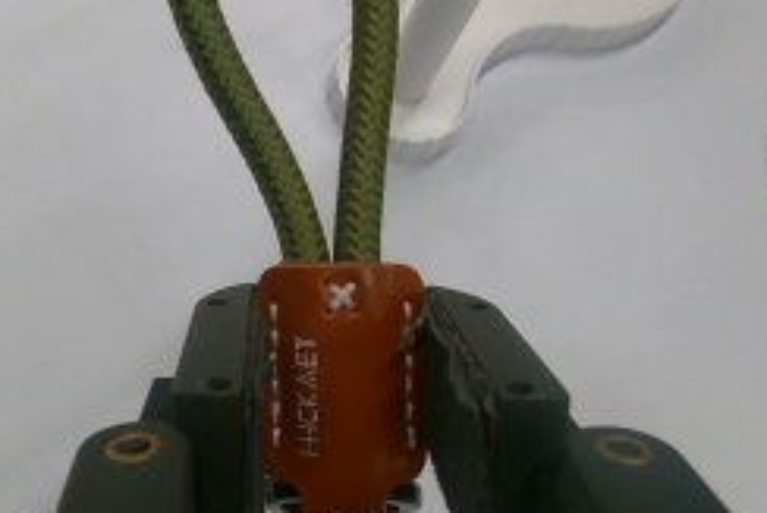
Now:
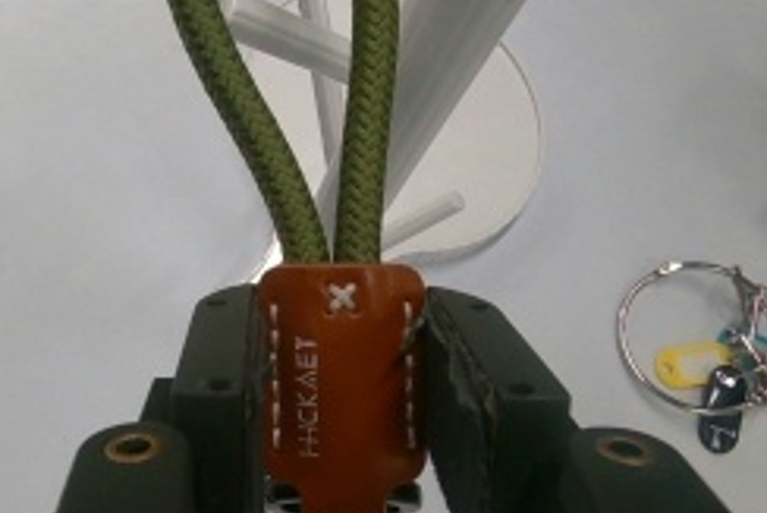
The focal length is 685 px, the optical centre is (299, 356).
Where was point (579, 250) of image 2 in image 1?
[734, 61]
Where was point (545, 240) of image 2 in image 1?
[696, 46]
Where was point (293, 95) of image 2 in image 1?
out of view
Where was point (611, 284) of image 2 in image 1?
out of view
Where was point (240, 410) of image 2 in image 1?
on the gripper
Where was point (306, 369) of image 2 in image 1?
moved
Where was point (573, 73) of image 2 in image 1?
out of view
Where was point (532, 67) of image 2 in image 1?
out of view
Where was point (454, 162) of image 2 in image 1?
out of view
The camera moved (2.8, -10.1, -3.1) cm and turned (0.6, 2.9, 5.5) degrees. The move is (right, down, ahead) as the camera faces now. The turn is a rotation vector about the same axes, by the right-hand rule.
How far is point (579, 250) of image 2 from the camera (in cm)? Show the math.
Match in image 1: (734, 61)
Lens distortion: small
Without the rotation = (734, 61) rotated by (-0.6, -2.9, -5.5) degrees = (657, 41)
Shift in y = 41 - 250 = -209 px
Pixels from centre = 41 - 356 = -315 px
Depth = (focal length * move down - pixels from centre * move ahead) / shift = (685 * (-10.1) - (-315) * (-3.1)) / (-209) = (-6918.5 - 976.5) / (-209) = -7895 / (-209) = 37.8 cm
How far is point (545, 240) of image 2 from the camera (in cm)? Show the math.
Match in image 1: (696, 46)
Lens distortion: small
Without the rotation = (696, 46) rotated by (-0.6, -2.9, -5.5) degrees = (619, 29)
Shift in y = 29 - 240 = -211 px
Pixels from centre = 29 - 356 = -327 px
Depth = (focal length * move down - pixels from centre * move ahead) / shift = (685 * (-10.1) - (-327) * (-3.1)) / (-211) = (-6918.5 - 1013.7) / (-211) = -7932.2 / (-211) = 37.6 cm
